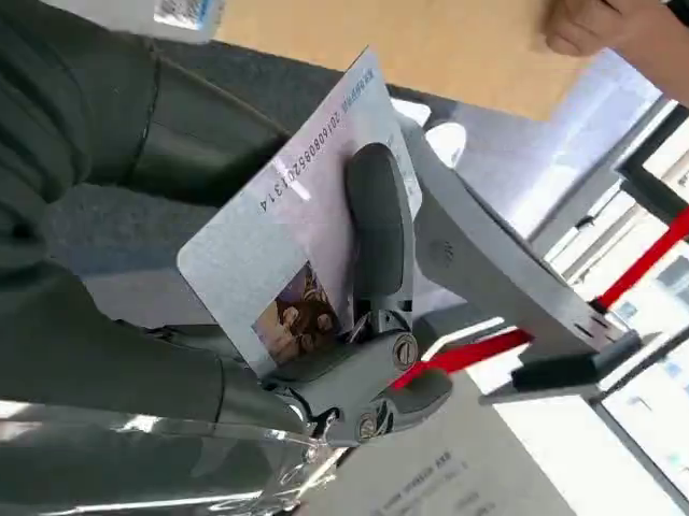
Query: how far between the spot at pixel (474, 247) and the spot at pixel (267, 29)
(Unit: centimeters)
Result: about 101.5 cm
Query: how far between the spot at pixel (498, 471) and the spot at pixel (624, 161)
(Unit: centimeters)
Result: about 214.4 cm
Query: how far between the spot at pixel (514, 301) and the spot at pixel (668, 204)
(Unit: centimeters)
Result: about 239.9 cm
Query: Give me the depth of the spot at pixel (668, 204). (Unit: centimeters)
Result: about 285.3 cm
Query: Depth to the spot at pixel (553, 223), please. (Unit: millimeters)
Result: about 3216 mm
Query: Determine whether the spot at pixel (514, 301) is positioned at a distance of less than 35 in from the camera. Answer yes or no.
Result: no
